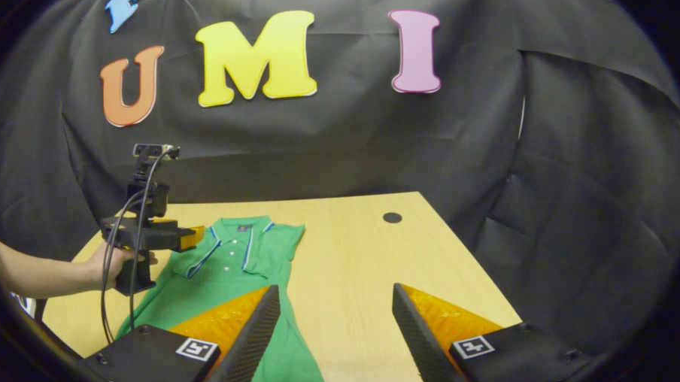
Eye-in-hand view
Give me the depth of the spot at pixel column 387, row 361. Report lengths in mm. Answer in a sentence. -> The estimated depth of the spot at pixel column 387, row 361 from the camera is 272 mm.
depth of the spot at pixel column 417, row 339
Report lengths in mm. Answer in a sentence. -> The estimated depth of the spot at pixel column 417, row 339 from the camera is 90 mm.
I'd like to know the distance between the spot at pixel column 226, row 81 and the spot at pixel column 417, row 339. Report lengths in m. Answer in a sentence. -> distance from the spot at pixel column 226, row 81 to the spot at pixel column 417, row 339 is roughly 0.738 m
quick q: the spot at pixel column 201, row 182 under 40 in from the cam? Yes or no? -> yes
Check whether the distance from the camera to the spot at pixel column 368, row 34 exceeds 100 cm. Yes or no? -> no
